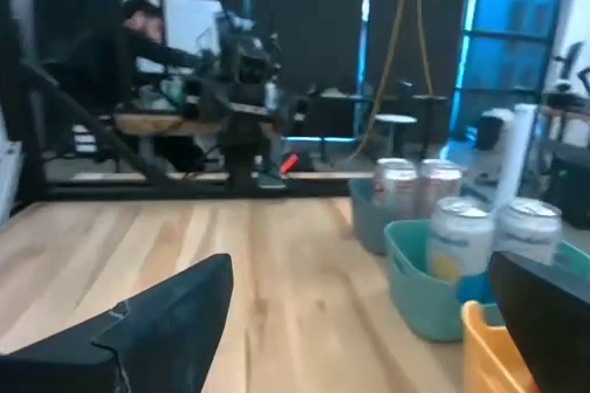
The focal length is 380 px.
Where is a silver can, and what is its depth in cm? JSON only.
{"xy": [462, 223], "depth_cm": 37.6}
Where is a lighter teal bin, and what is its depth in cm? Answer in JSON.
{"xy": [429, 298], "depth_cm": 35.8}
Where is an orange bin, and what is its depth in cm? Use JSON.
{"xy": [496, 378], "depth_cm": 24.9}
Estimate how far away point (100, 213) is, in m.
0.648
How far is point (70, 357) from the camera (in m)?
0.053
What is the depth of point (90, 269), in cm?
47.4
